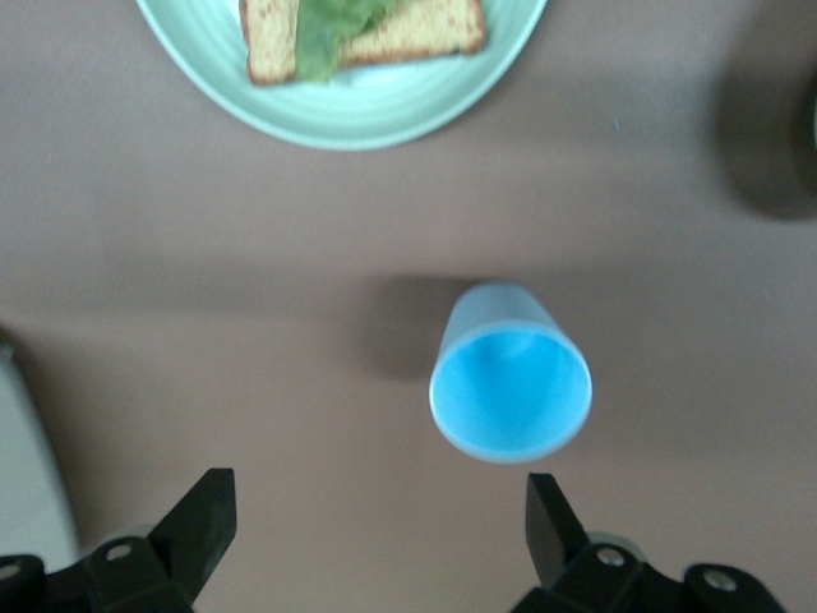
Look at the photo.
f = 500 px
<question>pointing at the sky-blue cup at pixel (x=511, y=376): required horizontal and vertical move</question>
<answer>7.1 cm to the right and 1.0 cm up</answer>
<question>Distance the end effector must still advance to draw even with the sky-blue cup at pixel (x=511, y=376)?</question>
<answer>14.3 cm</answer>
